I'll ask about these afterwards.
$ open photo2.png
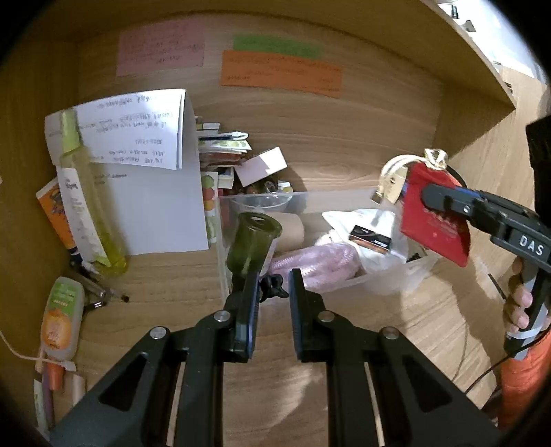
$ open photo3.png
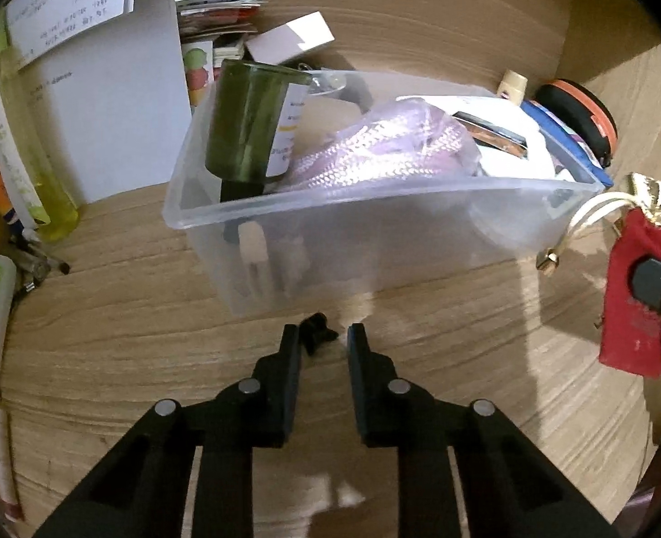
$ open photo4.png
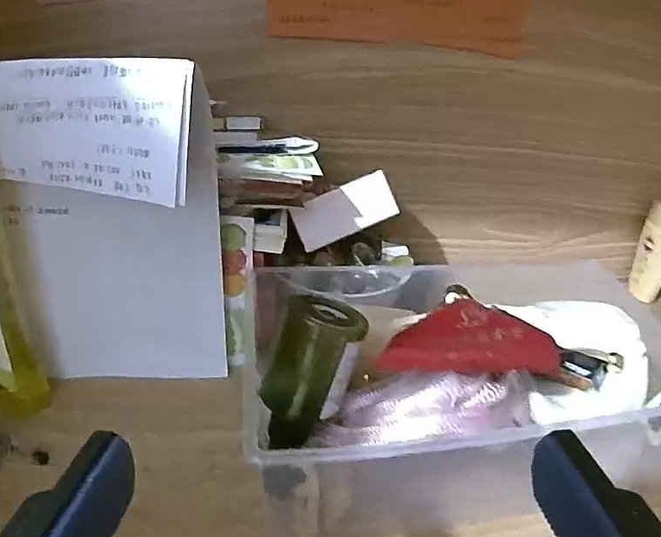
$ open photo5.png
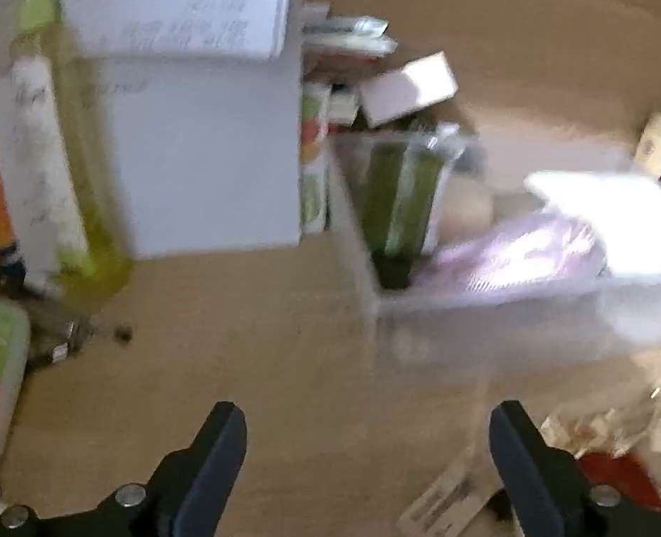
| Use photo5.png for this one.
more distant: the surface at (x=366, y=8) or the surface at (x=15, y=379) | The surface at (x=366, y=8). |
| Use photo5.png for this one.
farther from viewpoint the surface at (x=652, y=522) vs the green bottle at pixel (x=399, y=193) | The green bottle at pixel (x=399, y=193). |
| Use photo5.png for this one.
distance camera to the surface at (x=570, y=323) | 19.1 cm. |
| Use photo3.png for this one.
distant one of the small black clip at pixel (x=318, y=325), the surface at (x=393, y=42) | The surface at (x=393, y=42). |
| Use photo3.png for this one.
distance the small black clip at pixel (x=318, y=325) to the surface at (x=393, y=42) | 32.9 cm. |
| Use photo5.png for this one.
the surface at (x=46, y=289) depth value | 25.5 cm. |
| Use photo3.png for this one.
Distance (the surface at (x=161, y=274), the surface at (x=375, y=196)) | 13.2 cm. |
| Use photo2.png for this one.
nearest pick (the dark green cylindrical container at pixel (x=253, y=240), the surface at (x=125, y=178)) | The dark green cylindrical container at pixel (x=253, y=240). |
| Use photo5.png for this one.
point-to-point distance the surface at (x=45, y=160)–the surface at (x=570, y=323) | 29.1 cm. |
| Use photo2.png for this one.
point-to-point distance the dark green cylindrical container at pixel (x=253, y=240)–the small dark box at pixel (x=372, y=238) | 13.1 cm. |
